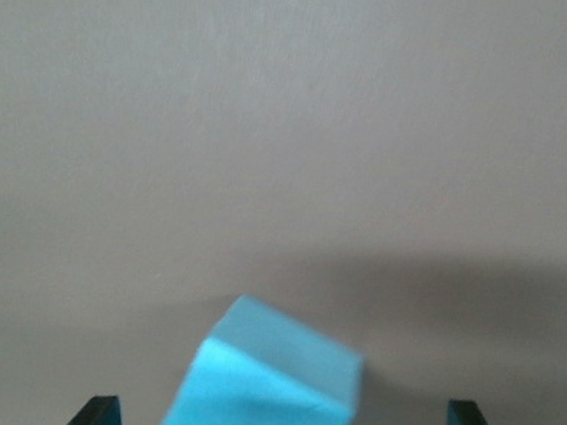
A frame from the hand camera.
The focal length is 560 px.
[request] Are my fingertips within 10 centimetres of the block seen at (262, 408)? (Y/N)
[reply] Y
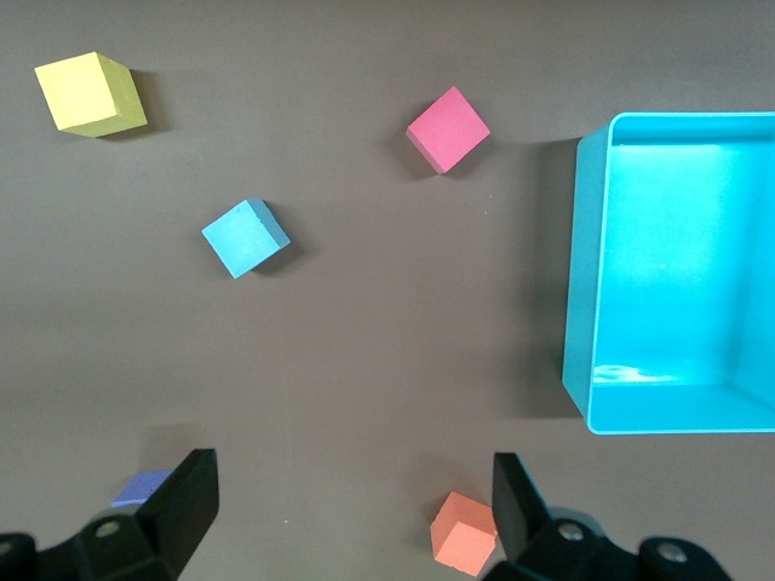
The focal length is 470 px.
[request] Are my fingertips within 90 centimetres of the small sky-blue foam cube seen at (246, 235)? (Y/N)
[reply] Y
